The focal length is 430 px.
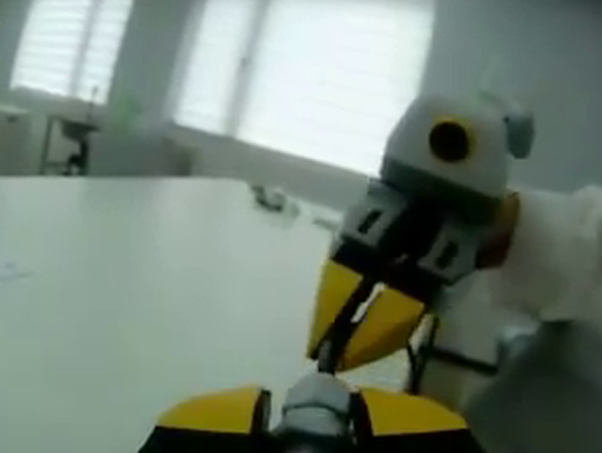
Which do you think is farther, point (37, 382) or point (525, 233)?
point (37, 382)

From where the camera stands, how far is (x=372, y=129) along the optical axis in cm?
238.4

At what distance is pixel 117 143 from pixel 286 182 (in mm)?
1178

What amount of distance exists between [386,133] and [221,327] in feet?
6.396

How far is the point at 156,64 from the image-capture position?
2784 millimetres

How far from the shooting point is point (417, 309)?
0.192m

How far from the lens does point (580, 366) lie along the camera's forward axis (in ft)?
0.804

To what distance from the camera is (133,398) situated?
0.411 meters

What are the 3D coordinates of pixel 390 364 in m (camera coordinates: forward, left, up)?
(0.643, -0.139, -0.217)

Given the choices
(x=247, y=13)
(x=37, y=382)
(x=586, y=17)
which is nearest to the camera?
(x=37, y=382)

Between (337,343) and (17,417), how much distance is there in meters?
0.336

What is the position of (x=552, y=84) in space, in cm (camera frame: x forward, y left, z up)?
(200.0, -138.6, 76.0)

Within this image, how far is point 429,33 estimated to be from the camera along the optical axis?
2.201 m

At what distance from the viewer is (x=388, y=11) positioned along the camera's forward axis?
2.257 metres

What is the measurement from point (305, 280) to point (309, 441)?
0.861 meters

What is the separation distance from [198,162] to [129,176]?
109.4 cm

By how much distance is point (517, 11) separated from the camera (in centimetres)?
200.2

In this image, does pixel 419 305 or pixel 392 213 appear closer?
pixel 419 305

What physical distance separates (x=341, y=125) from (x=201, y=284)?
184.9 cm

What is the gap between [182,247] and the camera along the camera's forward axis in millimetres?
951

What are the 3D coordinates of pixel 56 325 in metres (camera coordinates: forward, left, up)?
(0.489, 0.318, -0.134)

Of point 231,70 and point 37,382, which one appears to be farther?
point 231,70

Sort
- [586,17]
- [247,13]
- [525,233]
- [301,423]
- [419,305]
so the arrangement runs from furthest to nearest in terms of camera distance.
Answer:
[247,13], [586,17], [525,233], [419,305], [301,423]
